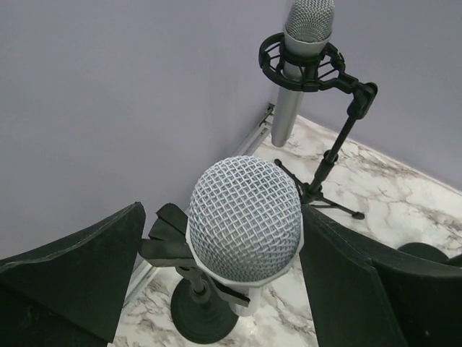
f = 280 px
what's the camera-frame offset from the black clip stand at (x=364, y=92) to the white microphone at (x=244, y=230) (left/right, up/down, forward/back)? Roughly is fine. 13 cm left, 11 cm down and 17 cm back
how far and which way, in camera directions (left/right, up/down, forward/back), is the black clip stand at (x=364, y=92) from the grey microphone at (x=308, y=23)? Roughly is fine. 6 cm right, 6 cm down and 2 cm forward
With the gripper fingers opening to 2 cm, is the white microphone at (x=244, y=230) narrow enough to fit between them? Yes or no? no
